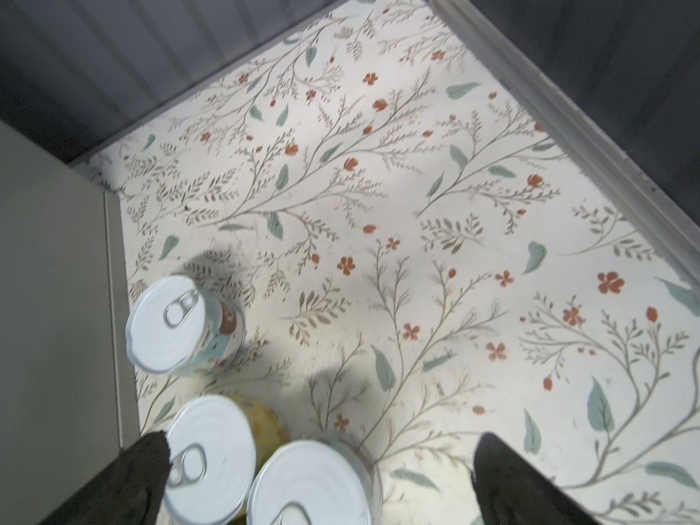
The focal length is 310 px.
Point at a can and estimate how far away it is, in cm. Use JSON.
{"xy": [186, 328], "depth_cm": 24.6}
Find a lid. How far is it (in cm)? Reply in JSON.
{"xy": [307, 504], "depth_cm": 18.3}
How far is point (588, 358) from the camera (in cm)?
21.8
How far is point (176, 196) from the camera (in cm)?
38.2
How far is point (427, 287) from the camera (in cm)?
26.4
